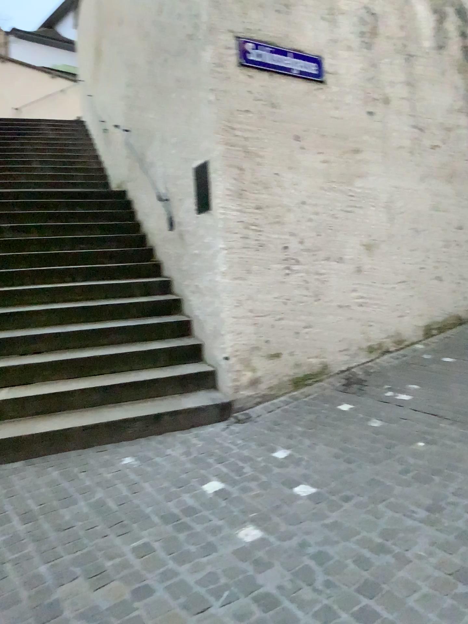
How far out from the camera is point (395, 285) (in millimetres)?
4898

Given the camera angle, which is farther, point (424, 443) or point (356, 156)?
point (356, 156)

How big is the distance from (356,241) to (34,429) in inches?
119

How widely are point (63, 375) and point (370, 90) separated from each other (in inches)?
143

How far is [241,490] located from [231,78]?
290 cm

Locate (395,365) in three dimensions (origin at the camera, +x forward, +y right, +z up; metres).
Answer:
(4.54, 1.42, -0.53)

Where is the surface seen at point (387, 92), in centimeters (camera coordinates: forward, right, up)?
(482, 145, 199)

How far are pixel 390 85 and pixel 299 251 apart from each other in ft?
6.51

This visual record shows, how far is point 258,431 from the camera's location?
3506mm

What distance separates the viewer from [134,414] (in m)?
3.59

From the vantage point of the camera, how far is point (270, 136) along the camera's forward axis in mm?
4027

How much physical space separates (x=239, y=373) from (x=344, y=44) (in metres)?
3.03

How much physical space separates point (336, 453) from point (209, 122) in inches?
102

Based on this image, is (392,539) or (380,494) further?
(380,494)

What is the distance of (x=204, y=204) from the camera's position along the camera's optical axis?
4.19 m

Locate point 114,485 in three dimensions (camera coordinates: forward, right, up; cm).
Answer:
(285, -65, -99)

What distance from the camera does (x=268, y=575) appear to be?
2.06 meters

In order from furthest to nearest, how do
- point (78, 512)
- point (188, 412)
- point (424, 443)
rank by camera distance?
point (188, 412) → point (424, 443) → point (78, 512)

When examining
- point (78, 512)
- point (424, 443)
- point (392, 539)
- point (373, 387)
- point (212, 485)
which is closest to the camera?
point (392, 539)

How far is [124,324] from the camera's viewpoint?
15.1 feet

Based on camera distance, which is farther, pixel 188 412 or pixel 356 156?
pixel 356 156

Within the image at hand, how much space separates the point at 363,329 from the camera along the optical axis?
15.2 ft

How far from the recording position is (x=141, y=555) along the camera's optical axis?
222cm
